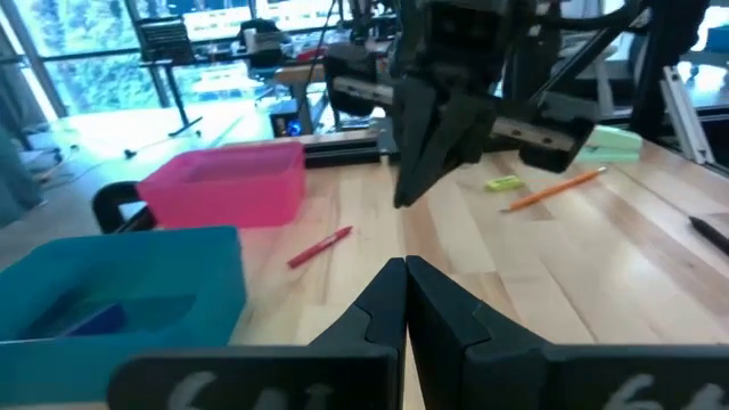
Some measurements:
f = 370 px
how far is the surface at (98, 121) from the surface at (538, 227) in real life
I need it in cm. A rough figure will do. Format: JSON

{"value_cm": 460}

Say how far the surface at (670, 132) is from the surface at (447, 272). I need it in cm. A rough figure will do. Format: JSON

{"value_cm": 48}

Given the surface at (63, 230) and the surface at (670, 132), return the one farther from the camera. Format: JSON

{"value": "surface at (63, 230)"}

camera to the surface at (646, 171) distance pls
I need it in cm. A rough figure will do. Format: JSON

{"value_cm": 48}

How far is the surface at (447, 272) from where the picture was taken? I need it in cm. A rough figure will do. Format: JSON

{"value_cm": 34}

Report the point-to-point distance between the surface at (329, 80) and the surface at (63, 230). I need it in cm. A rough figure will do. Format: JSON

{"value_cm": 262}

